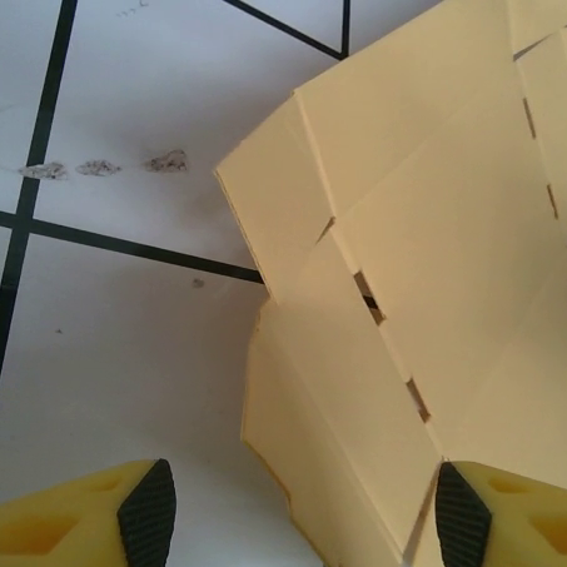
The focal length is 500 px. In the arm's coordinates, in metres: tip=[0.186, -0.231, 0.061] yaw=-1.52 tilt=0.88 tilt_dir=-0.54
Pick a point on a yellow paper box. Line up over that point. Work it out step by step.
Yellow paper box: pixel (432, 178)
Where the gripper would land: (195, 464)
Offset right in the picture ≈ 0.076 m
Offset up in the picture ≈ 0.098 m
Picture right, in the arm's axes = (cos(yaw), sin(yaw)) = (cos(-1.52), sin(-1.52)) = (0.051, -0.999)
Picture up, in the arm's axes = (-sin(yaw), cos(yaw)) = (0.999, 0.051)
Move = offset right × picture right + offset up × picture up = 0.076 × (0.051, -0.999) + 0.098 × (0.999, 0.051) = (0.102, -0.071) m
Goal = tip + move = (0.186, -0.231) + (0.102, -0.071) = (0.288, -0.302) m
Distance to move = √(0.102² + (-0.071)²) = 0.124 m
Lined up before the move (within 0.02 m)? 0.124 ≥ 0.02, so no
